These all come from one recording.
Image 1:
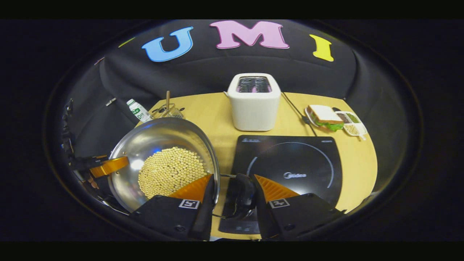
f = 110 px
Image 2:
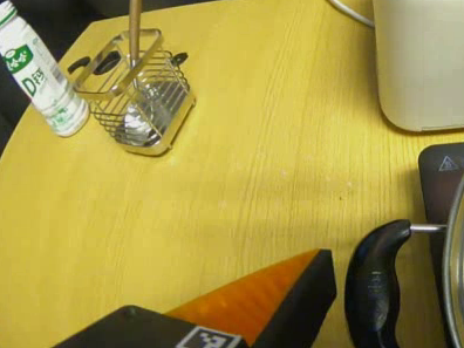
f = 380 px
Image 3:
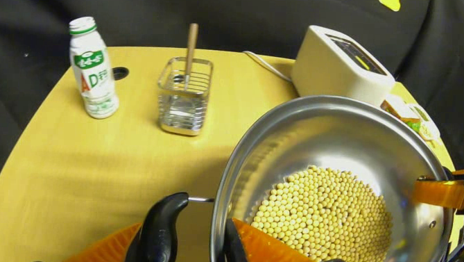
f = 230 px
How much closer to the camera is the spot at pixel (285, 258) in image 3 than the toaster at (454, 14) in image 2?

0.095 metres

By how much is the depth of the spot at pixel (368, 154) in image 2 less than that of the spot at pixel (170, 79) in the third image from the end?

0.221 metres

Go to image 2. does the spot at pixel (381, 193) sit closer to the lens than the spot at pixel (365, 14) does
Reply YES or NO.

YES

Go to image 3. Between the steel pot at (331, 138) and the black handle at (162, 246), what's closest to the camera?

The black handle

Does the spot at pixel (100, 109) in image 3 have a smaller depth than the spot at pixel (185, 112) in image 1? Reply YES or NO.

YES

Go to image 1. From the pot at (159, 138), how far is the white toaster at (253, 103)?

~0.226 metres

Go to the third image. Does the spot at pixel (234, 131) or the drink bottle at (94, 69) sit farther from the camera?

The spot at pixel (234, 131)

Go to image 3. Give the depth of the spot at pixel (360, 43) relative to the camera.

~0.717 metres

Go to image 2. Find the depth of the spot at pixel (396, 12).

~0.202 metres

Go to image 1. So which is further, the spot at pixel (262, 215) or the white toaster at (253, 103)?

The white toaster at (253, 103)

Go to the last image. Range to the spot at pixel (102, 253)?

~0.081 metres

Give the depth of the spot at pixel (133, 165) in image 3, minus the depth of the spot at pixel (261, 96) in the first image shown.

0.106 metres

